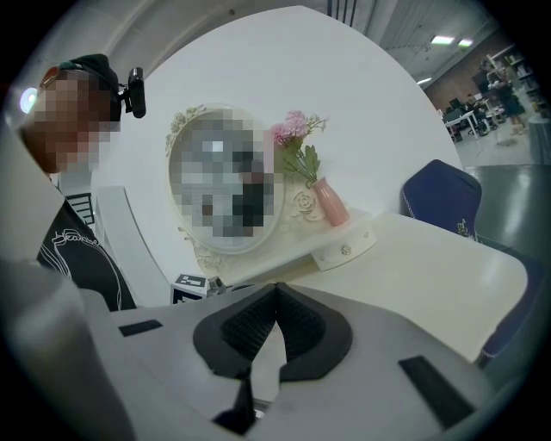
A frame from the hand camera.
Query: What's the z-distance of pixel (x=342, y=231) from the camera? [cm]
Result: 29.8 centimetres
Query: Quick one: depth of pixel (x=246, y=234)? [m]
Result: 0.496 metres
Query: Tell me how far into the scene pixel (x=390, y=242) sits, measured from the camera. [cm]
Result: 26.4 centimetres
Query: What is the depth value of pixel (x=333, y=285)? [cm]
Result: 27.6 centimetres
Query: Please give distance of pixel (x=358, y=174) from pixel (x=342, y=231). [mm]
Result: 233 millimetres
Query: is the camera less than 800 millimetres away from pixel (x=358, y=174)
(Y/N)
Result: Y
